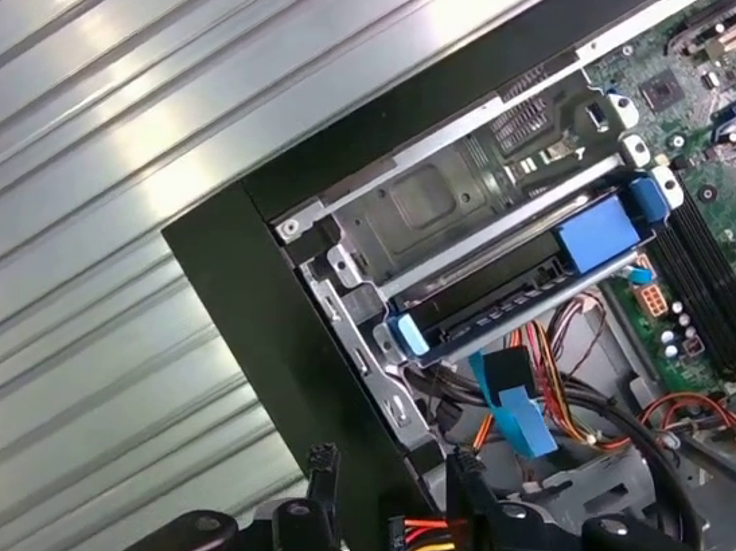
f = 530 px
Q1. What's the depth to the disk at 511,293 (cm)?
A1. About 21.4 centimetres.

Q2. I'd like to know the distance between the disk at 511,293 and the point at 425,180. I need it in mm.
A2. About 163 millimetres.

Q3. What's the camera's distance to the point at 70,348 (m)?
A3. About 0.371 metres.

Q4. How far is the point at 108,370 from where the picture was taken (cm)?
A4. About 37.2 centimetres.

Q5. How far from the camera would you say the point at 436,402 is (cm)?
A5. About 30.5 centimetres.

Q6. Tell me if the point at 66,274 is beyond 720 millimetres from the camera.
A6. No.

